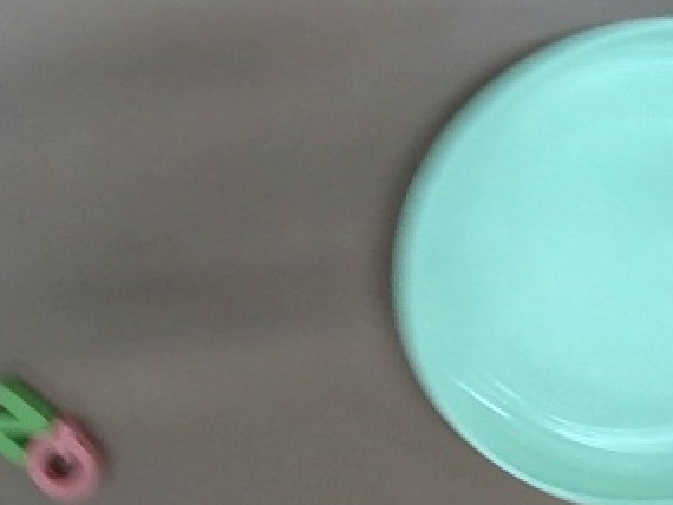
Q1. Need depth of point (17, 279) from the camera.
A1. about 0.394 m

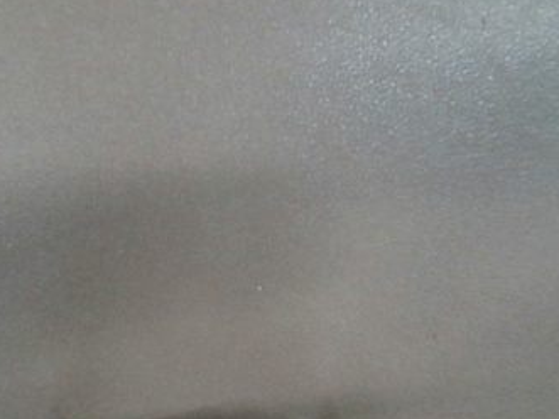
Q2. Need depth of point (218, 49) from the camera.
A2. about 0.144 m

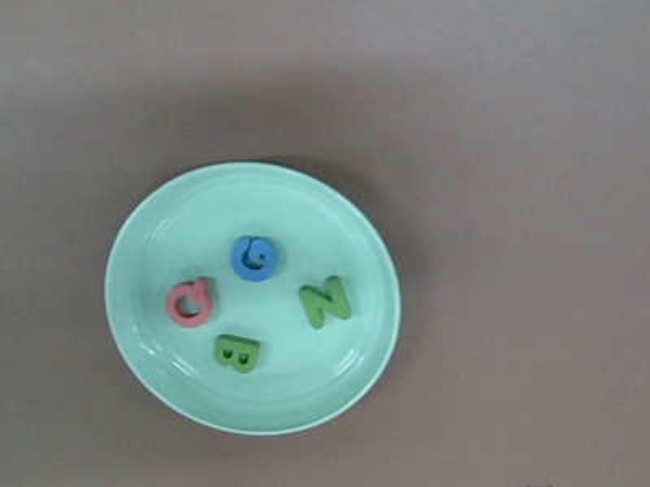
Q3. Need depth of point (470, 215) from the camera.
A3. about 0.421 m

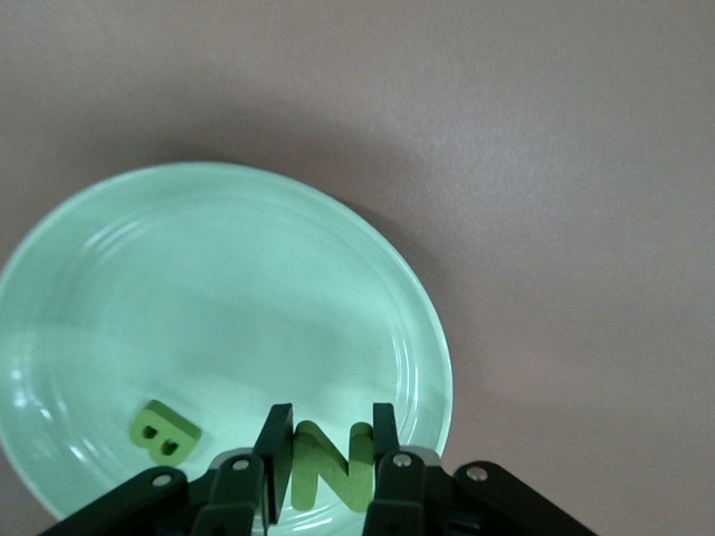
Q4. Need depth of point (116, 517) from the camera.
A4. about 0.095 m

